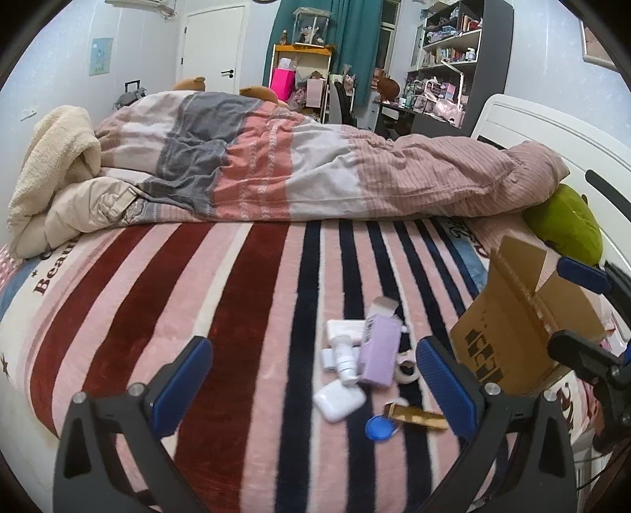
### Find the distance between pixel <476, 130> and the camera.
1057 mm

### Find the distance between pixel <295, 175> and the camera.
473 mm

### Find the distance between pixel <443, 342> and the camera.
315 mm

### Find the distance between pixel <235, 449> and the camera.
178 mm

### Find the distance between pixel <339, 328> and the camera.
298 mm

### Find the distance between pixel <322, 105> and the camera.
2081 mm

